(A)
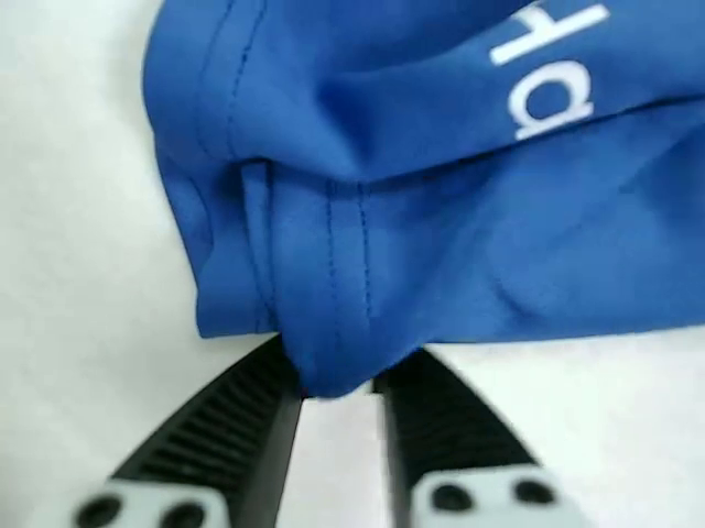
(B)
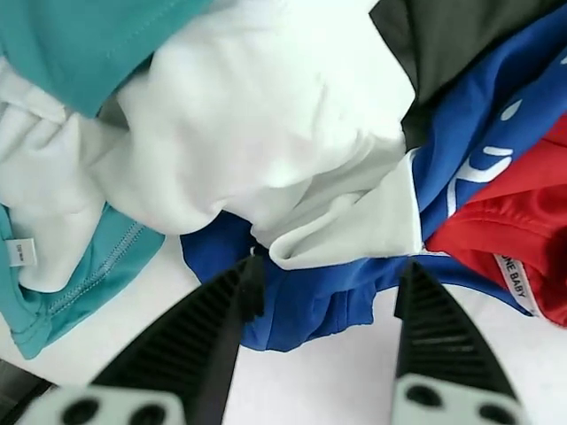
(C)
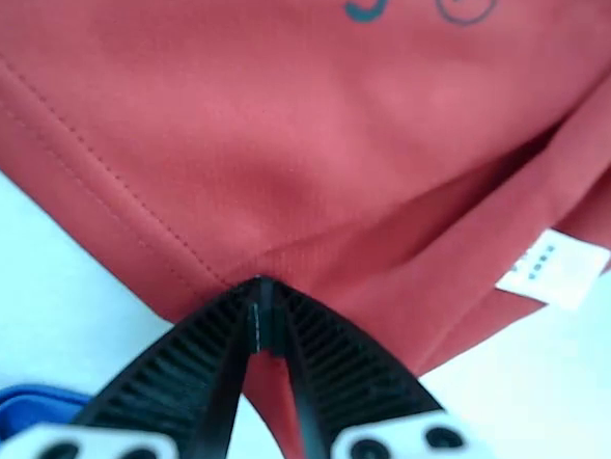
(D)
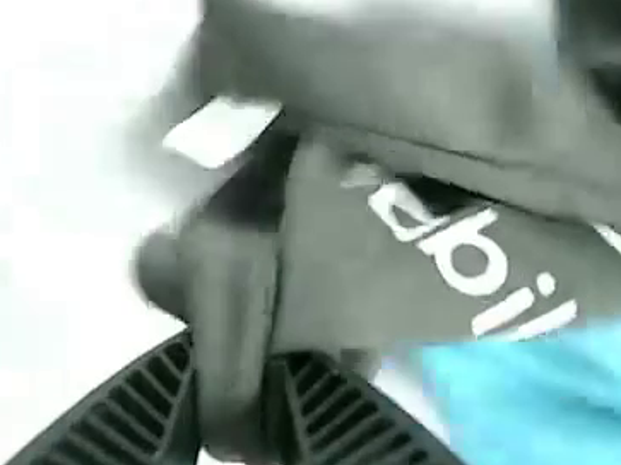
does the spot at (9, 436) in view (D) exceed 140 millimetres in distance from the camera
Yes.
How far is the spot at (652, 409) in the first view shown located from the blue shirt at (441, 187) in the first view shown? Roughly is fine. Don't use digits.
Eighty-six millimetres.
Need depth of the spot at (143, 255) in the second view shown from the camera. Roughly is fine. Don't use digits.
Two hundred seventeen millimetres.
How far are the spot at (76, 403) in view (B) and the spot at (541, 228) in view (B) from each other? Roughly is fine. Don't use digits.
One hundred ninety-two millimetres.
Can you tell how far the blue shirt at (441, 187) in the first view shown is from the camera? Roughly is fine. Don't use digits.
One hundred eighteen millimetres.
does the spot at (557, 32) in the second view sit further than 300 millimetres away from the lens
No.
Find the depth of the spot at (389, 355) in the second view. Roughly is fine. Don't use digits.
Two hundred twenty-seven millimetres.
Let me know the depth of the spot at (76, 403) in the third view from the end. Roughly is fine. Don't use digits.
Seventy-two millimetres.
